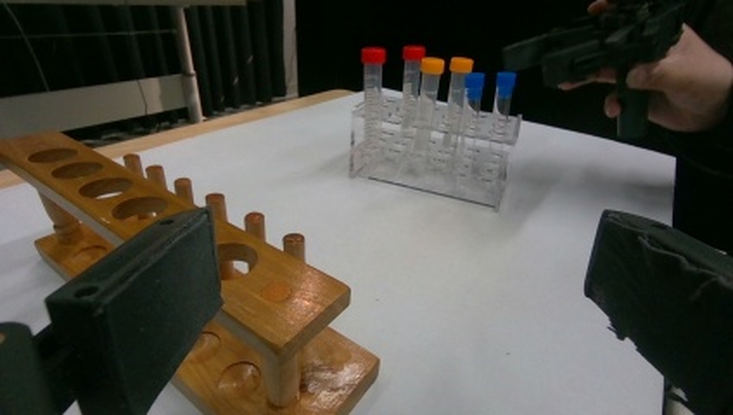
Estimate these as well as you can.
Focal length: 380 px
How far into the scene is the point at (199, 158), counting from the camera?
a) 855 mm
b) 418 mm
b)
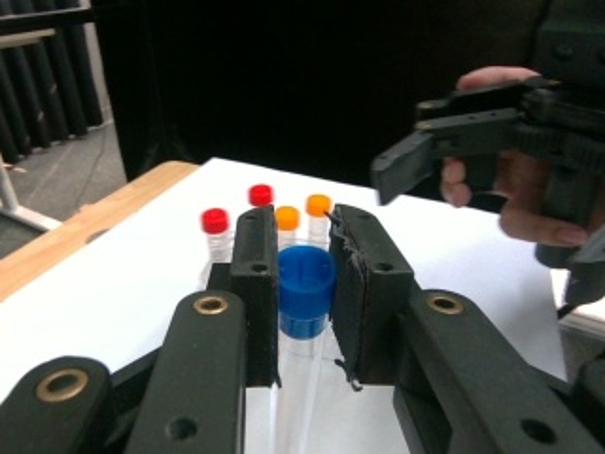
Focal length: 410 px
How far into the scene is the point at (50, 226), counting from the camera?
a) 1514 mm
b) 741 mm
a)
